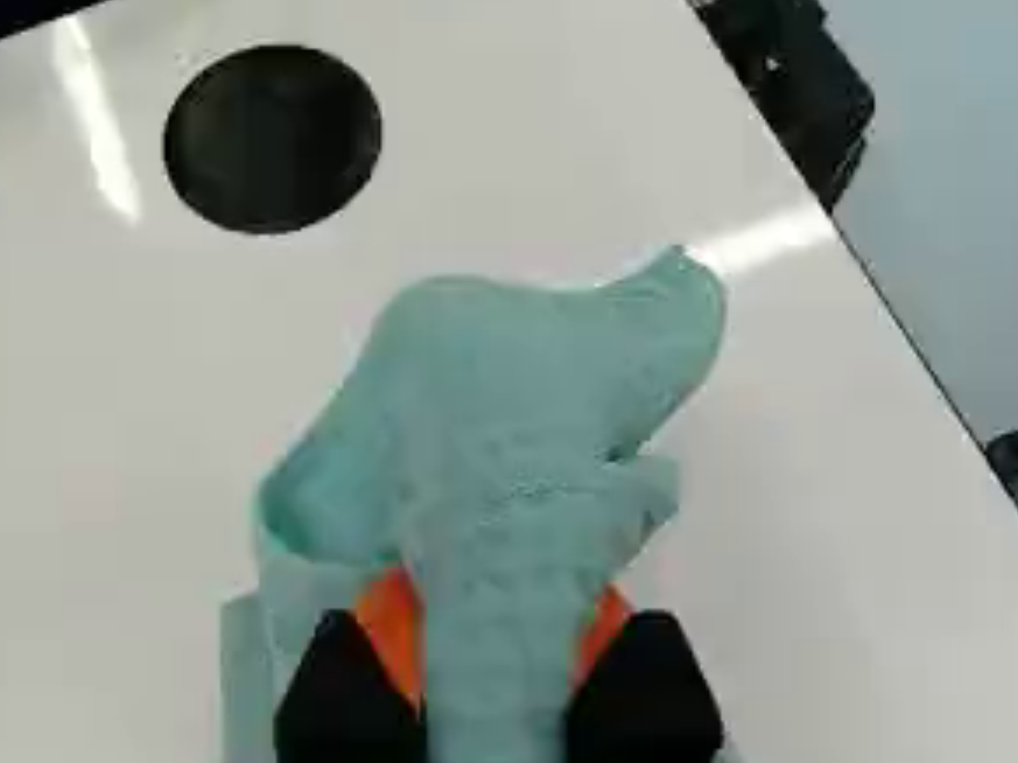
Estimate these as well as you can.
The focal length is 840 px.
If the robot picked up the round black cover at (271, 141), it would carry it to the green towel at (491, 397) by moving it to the right in the frame.
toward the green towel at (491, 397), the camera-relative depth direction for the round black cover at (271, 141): closer
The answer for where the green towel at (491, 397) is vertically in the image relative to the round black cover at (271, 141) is down.
